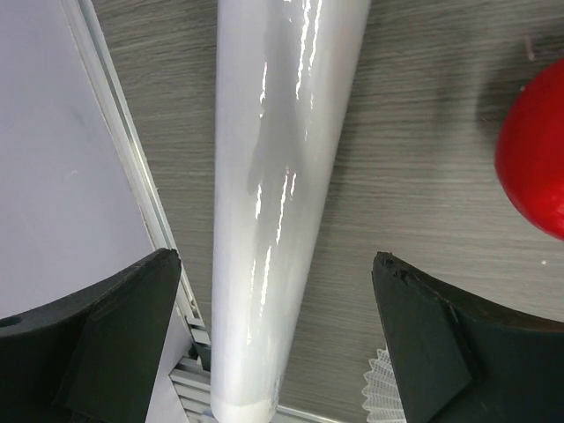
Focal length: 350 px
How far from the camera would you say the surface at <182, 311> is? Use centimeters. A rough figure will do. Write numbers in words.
forty centimetres

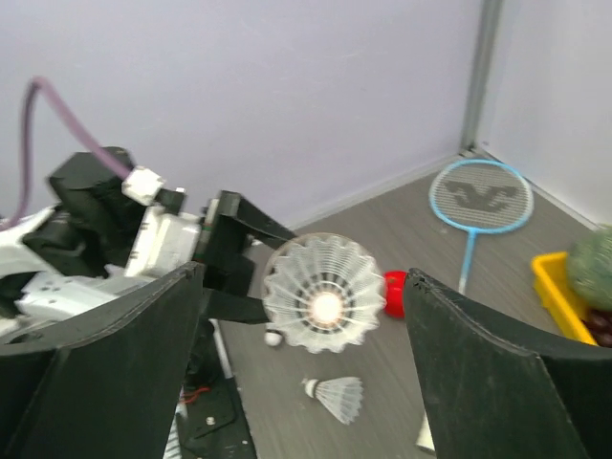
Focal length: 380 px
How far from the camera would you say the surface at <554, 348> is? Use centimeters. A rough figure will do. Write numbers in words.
seven centimetres

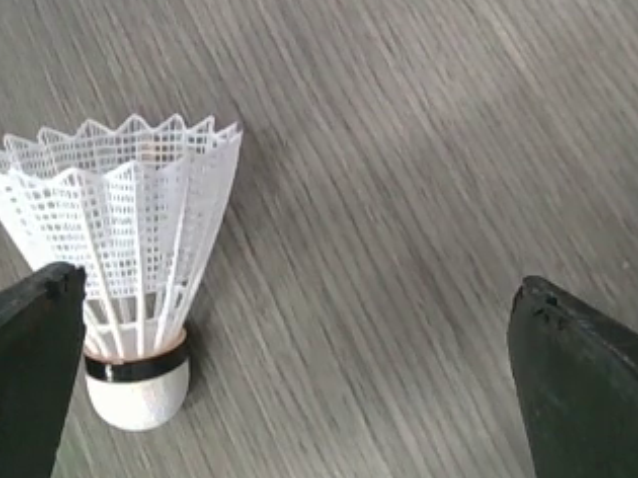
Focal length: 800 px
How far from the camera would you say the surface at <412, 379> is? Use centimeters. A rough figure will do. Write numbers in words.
eighteen centimetres

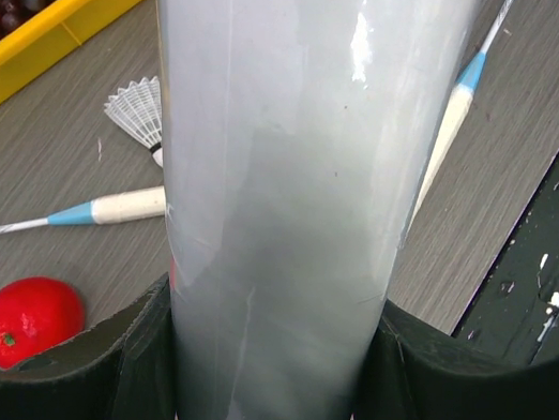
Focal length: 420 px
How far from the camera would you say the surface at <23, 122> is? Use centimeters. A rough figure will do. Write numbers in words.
forty-three centimetres

